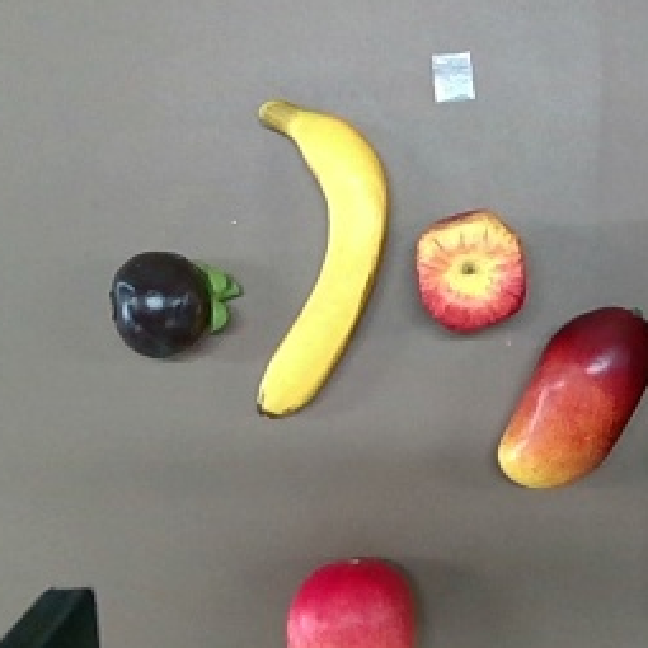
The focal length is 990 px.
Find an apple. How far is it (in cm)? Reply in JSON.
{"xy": [468, 255], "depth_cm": 55.5}
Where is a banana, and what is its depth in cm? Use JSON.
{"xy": [339, 158], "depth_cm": 58.4}
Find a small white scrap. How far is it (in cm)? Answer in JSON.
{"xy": [453, 69], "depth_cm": 61.1}
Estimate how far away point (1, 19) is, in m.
0.61
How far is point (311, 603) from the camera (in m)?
0.56
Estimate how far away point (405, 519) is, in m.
0.61
